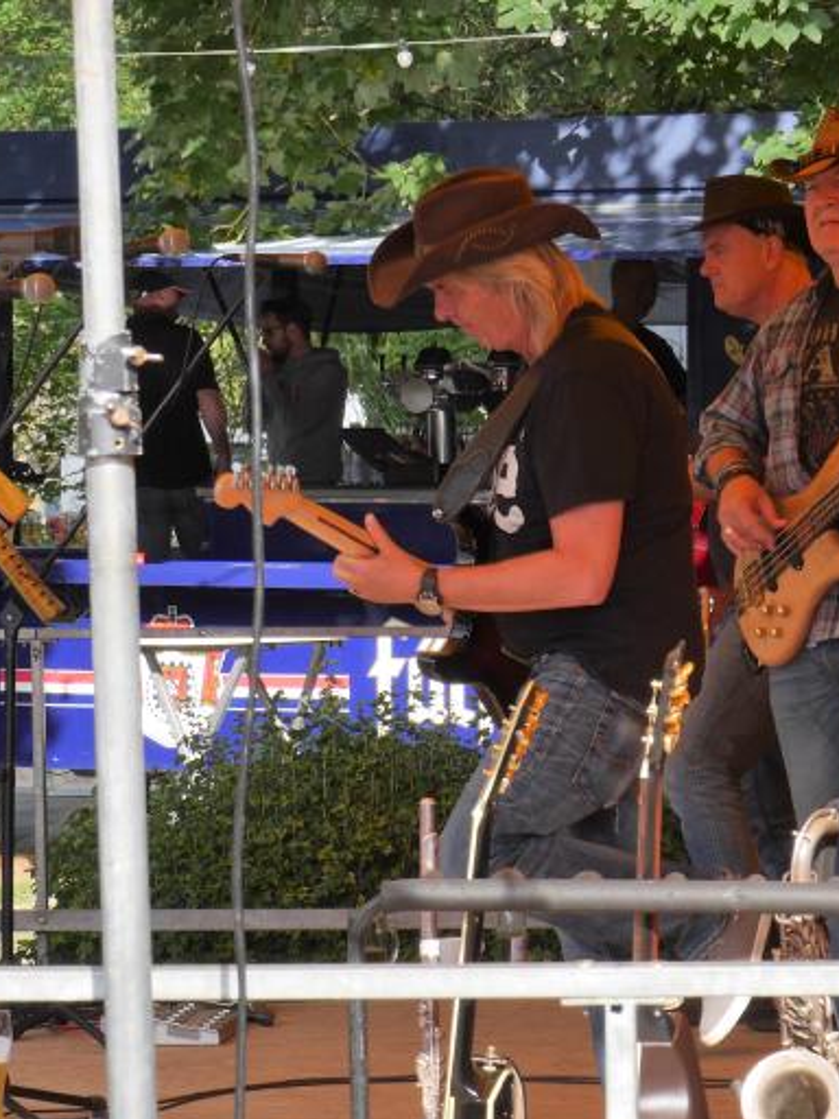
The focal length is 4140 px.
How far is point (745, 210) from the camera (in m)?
8.430
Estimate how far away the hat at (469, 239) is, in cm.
630.0
